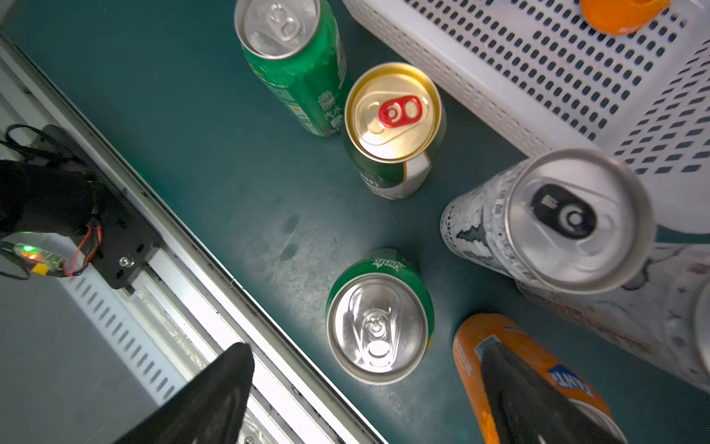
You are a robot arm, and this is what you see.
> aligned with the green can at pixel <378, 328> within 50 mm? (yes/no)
yes
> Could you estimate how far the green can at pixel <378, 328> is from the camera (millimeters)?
133
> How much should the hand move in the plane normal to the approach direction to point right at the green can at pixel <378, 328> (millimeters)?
right 8 and down 21
